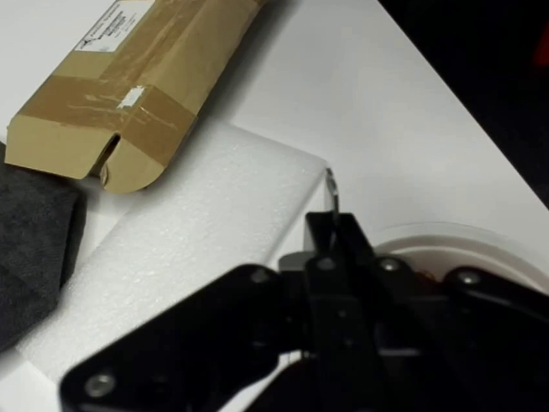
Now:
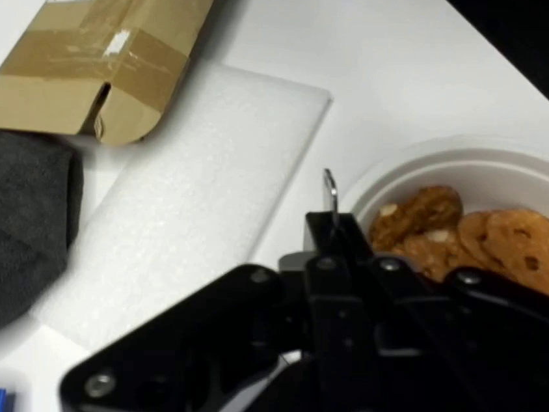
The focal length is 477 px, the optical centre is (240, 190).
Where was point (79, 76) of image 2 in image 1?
[92, 125]
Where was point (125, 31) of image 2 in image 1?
[140, 87]
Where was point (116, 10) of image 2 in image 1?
[135, 66]
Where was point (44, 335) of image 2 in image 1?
[26, 372]
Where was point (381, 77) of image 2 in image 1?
[377, 151]
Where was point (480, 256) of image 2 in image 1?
hidden
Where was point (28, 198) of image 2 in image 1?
[30, 236]
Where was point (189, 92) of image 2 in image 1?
[195, 147]
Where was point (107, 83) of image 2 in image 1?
[117, 134]
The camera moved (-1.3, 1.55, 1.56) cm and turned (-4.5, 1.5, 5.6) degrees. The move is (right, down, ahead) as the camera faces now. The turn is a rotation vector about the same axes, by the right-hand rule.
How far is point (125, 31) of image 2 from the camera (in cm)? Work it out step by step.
Same point in image 1: (140, 87)
Lens distortion: small
Corrected for the turn = (140, 87) rotated by (4.5, -1.5, -5.6) degrees = (113, 58)
Parallax in y = 58 − 31 = 27 px
Pixels from centre = 58 − 190 = -132 px
Depth = (focal length × move down − pixels from centre × move ahead) / parallax = (477 × 1.55 − (-132) × 1.56) / 27 = (739.35 − (-205.92)) / 27 = 945.27 / 27 = 35.0 cm
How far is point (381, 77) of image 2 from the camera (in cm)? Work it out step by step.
Same point in image 1: (377, 151)
Lens distortion: small
Corrected for the turn = (377, 151) rotated by (4.5, -1.5, -5.6) degrees = (359, 101)
Parallax in y = 101 − 77 = 24 px
Pixels from centre = 101 − 190 = -89 px
Depth = (focal length × move down − pixels from centre × move ahead) / parallax = (477 × 1.55 − (-89) × 1.56) / 24 = (739.35 − (-138.84)) / 24 = 878.19 / 24 = 36.6 cm
